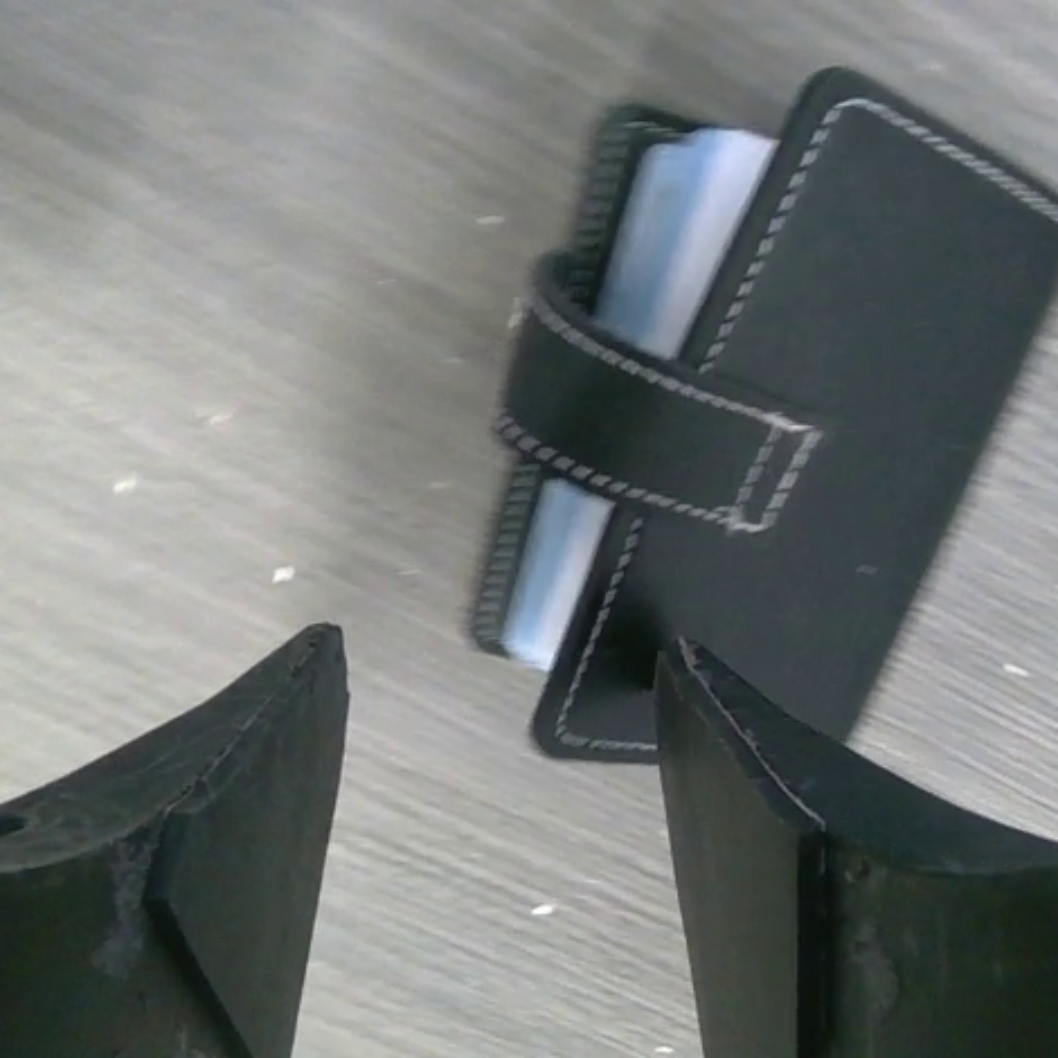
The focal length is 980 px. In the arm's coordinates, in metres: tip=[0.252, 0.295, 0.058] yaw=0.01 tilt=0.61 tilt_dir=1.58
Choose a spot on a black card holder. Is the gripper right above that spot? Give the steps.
Black card holder: pixel (782, 449)
Going straight down, the gripper lands at: (503, 576)
Offset right in the picture ≈ 0.043 m
Offset up in the picture ≈ 0.031 m
Picture right, in the arm's axes = (cos(yaw), sin(yaw)) = (cos(0.01), sin(0.01)) = (1.000, 0.010)
Picture up, in the arm's axes = (-sin(yaw), cos(yaw)) = (-0.010, 1.000)
Move = offset right × picture right + offset up × picture up = 0.043 × (1.000, 0.010) + 0.031 × (-0.010, 1.000) = (0.043, 0.031) m
Goal = tip + move = (0.252, 0.295) + (0.043, 0.031) = (0.295, 0.326) m
Distance to move = √(0.043² + 0.031²) = 0.053 m
Lined up (within 0.02 m)? 0.053 ≥ 0.02, so no
